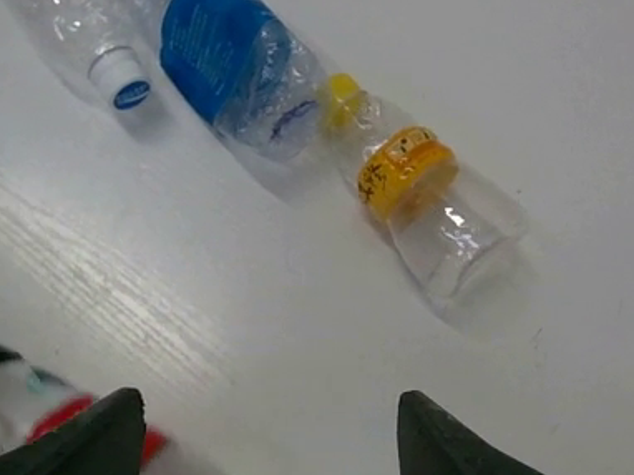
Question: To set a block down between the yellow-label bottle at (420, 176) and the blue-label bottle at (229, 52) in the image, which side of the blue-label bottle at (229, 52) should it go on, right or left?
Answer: right

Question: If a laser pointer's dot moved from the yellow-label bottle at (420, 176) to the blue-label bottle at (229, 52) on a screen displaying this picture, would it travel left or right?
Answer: left

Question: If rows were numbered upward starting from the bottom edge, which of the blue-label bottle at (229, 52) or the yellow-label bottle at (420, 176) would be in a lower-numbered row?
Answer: the yellow-label bottle

